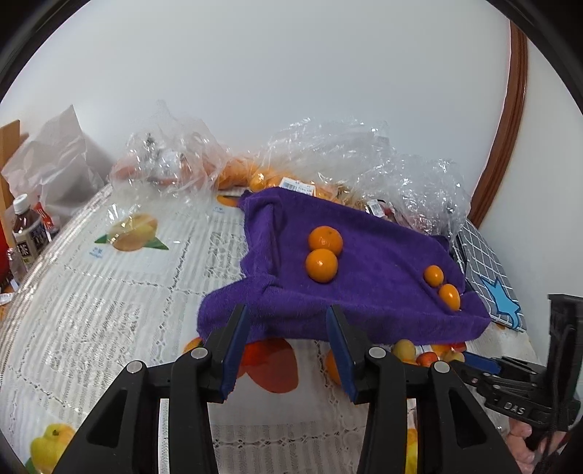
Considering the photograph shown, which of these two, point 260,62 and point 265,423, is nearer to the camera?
point 265,423

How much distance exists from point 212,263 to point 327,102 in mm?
393

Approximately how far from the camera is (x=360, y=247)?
0.32m

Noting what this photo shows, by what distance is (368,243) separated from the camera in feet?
1.10

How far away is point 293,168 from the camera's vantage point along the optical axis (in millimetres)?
386

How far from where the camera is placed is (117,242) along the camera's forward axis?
0.19 meters

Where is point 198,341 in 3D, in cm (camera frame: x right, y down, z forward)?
(-6.5, 6.5, 14.3)

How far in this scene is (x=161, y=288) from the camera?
0.552ft

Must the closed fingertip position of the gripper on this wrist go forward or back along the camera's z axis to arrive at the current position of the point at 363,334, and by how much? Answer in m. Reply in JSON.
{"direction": "back", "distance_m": 0.041}

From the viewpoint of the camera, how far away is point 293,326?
164mm

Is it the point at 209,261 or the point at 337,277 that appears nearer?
the point at 209,261

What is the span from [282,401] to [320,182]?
0.35 meters

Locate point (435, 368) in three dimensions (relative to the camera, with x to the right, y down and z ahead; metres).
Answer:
(0.054, 0.043, 0.061)

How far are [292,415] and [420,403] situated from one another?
0.308 feet

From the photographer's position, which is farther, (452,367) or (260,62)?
(260,62)

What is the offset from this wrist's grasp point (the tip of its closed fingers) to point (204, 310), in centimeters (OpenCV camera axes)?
(-5.8, 0.6, 1.6)

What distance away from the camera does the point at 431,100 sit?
38.0 cm

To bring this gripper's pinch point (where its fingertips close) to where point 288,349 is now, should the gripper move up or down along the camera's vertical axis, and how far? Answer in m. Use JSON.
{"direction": "down", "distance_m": 0.041}

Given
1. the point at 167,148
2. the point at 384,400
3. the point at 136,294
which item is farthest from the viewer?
the point at 167,148

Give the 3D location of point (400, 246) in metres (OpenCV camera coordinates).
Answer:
(0.198, -0.010, 0.359)

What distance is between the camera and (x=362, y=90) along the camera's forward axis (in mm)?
369

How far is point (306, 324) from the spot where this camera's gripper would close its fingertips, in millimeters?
43

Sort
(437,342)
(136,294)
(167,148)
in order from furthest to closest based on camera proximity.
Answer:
(167,148), (437,342), (136,294)

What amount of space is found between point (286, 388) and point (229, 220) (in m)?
0.21

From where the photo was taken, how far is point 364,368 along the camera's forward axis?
0.233ft

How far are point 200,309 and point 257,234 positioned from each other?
0.10 metres

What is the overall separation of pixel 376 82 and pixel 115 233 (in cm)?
54.4
